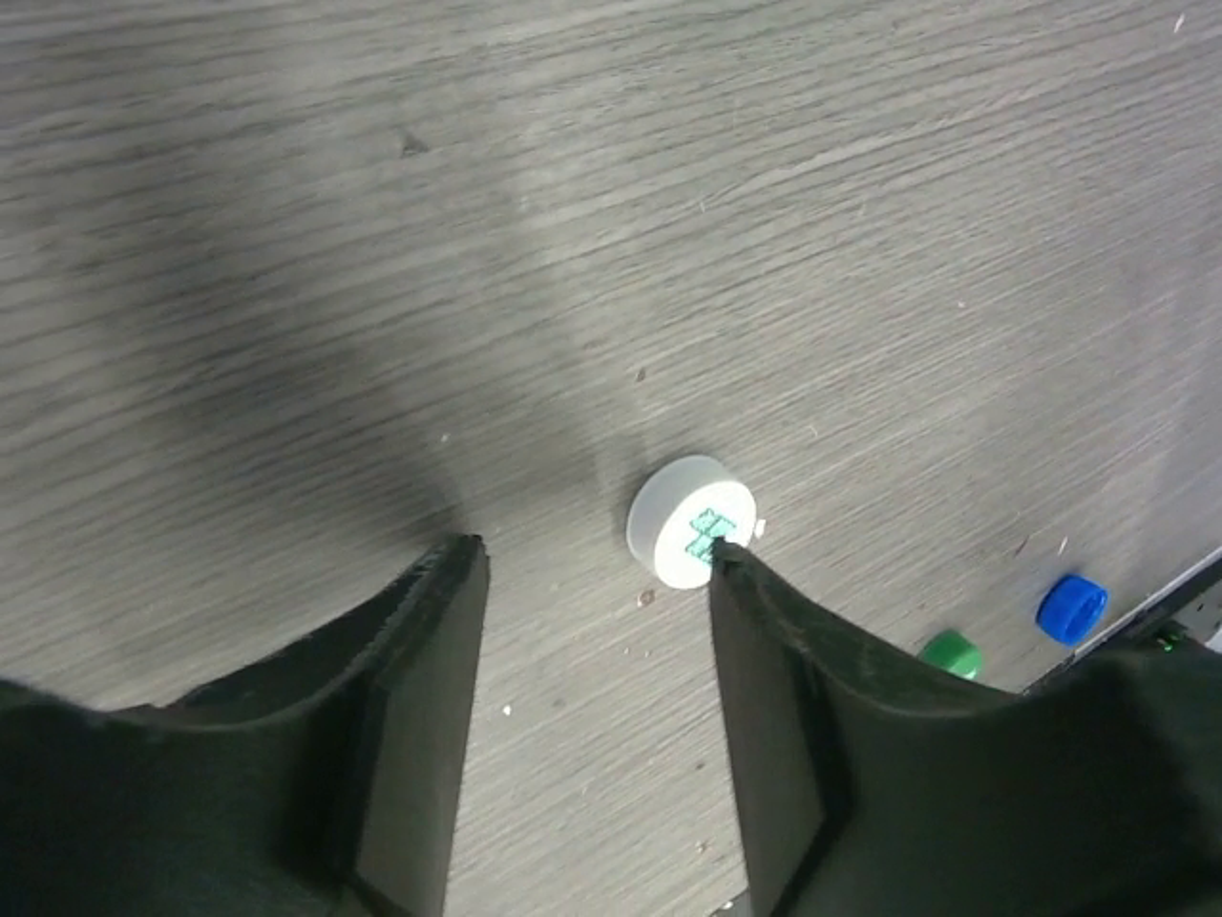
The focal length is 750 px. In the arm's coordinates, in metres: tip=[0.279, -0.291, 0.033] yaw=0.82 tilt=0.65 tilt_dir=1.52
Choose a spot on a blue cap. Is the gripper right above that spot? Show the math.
Blue cap: pixel (1072, 610)
Where the gripper would land: (554, 513)
Error right in the picture ~ 0.241 m
Error up in the picture ~ -0.118 m
Picture right, in the arm's axes = (cos(yaw), sin(yaw)) = (cos(0.82), sin(0.82)) = (0.682, 0.731)
Picture up, in the arm's axes = (-sin(yaw), cos(yaw)) = (-0.731, 0.682)
Move = error right * picture right + error up * picture up = 0.241 * (0.682, 0.731) + (-0.118) * (-0.731, 0.682) = (0.251, 0.096) m
New position = tip + move = (0.279, -0.291) + (0.251, 0.096) = (0.530, -0.195) m
Length of the move = sqrt(0.251**2 + 0.096**2) = 0.269 m
Lined up (within 0.02 m)? 0.269 >= 0.02, so no
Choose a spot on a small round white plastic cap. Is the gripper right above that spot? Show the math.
Small round white plastic cap: pixel (694, 505)
Where the gripper would land: (554, 513)
Error right in the picture ~ 0.029 m
Error up in the picture ~ 0.000 m
Picture right, in the arm's axes = (cos(yaw), sin(yaw)) = (cos(0.82), sin(0.82)) = (0.682, 0.731)
Picture up, in the arm's axes = (-sin(yaw), cos(yaw)) = (-0.731, 0.682)
Move = error right * picture right + error up * picture up = 0.029 * (0.682, 0.731) + 0.000 * (-0.731, 0.682) = (0.020, 0.021) m
New position = tip + move = (0.279, -0.291) + (0.020, 0.021) = (0.299, -0.270) m
Length of the move = sqrt(0.020**2 + 0.021**2) = 0.029 m
Lined up (within 0.02 m)? 0.029 >= 0.02, so no
